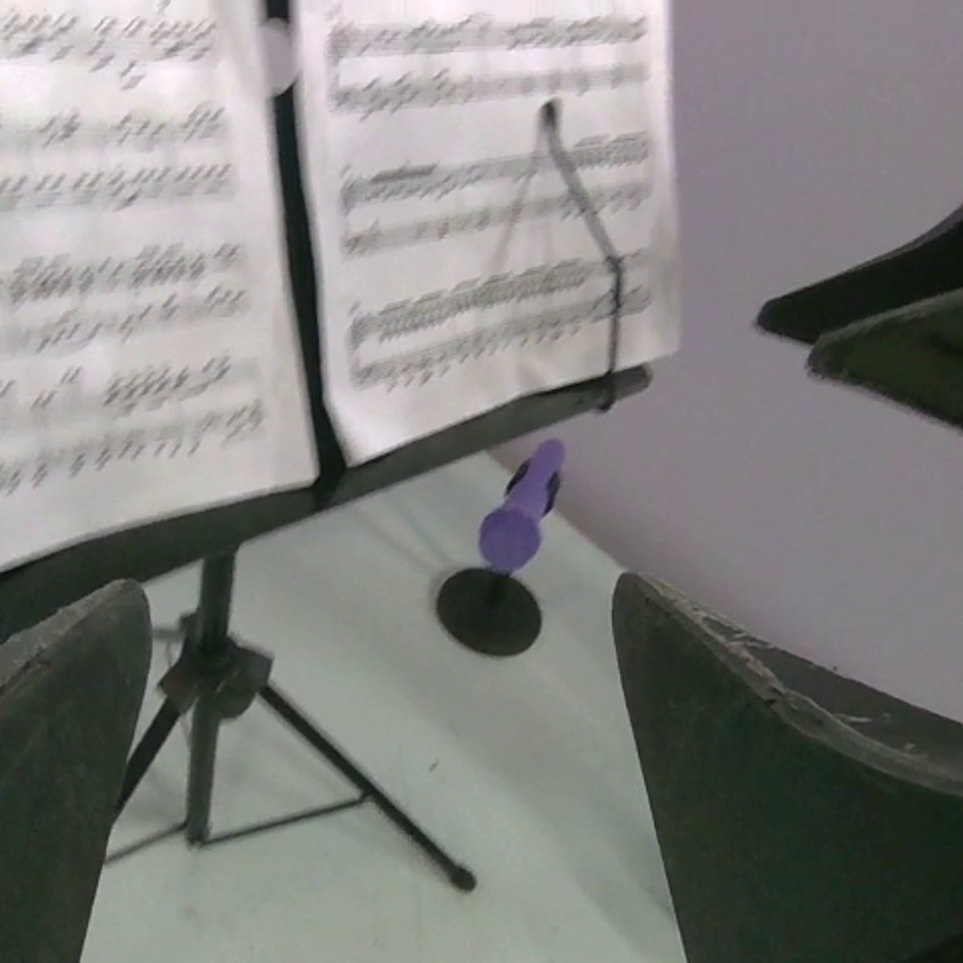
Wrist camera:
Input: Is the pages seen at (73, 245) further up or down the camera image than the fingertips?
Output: Up.
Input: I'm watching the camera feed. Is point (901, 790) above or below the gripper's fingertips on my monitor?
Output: Below.
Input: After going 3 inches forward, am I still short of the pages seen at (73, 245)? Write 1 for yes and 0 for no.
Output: 1
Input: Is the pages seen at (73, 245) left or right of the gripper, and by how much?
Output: 3.7 inches to the left.
